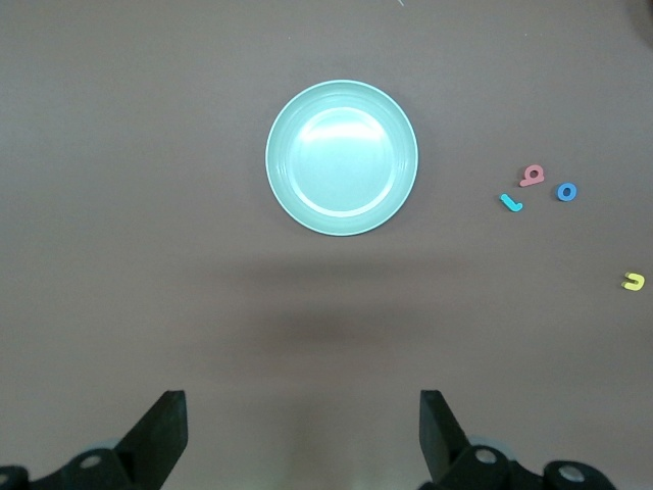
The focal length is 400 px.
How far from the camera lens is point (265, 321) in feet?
1.912

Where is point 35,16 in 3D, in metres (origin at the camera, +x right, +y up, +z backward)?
(-0.383, 0.302, -0.512)

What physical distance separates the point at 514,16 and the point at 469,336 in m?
0.431

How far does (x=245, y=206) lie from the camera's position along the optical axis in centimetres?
55.2

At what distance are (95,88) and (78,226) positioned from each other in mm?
193

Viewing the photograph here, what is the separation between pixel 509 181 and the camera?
53.6 cm

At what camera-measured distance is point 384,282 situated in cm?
56.7

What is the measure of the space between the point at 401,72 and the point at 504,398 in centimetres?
49.4

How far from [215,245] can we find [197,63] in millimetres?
244

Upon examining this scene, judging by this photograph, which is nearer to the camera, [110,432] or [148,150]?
[148,150]

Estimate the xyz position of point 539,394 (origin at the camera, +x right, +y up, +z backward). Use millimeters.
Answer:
(317, -219, -593)

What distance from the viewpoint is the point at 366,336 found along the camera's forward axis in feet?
1.913

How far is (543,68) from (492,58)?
6.8cm

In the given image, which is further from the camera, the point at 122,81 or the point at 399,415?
the point at 399,415

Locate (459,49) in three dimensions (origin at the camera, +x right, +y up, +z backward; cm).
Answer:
(16.7, 25.8, -50.6)

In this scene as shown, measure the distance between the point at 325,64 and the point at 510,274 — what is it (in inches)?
15.08

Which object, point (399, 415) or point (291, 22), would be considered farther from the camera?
point (399, 415)

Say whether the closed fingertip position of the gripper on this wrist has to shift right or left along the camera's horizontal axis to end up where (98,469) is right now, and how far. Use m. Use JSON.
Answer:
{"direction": "left", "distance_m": 0.049}

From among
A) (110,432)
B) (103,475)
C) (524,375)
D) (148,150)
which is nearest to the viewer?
(103,475)

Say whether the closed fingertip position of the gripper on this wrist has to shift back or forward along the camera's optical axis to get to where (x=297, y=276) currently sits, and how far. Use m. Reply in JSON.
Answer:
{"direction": "forward", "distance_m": 0.404}

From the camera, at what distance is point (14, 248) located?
57.3 centimetres

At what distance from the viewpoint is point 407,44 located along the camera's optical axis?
0.506 meters

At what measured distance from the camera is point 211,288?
1.888 feet

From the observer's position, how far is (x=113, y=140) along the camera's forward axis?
53.9cm

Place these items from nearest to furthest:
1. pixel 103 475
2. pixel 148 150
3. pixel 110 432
pixel 103 475 → pixel 148 150 → pixel 110 432

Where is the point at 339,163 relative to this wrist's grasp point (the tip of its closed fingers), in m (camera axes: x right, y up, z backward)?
(0.023, 0.177, -0.367)

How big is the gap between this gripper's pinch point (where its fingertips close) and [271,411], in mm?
491
